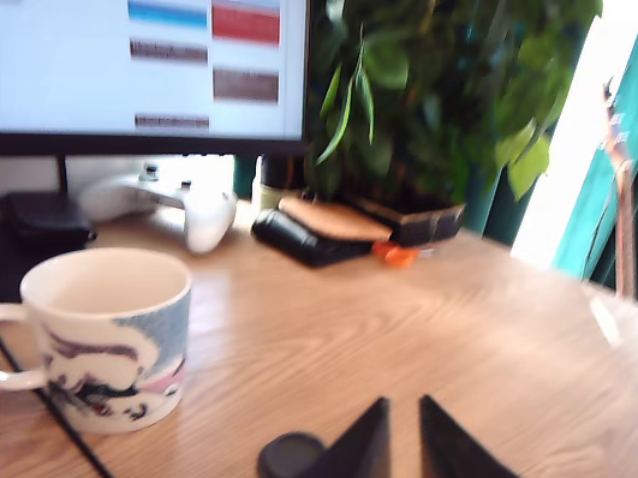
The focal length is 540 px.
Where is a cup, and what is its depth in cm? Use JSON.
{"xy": [108, 341], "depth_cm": 27.7}
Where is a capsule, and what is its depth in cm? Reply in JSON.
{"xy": [286, 458], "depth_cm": 27.5}
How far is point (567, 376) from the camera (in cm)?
43.8
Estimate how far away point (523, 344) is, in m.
0.48
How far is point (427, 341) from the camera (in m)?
0.45
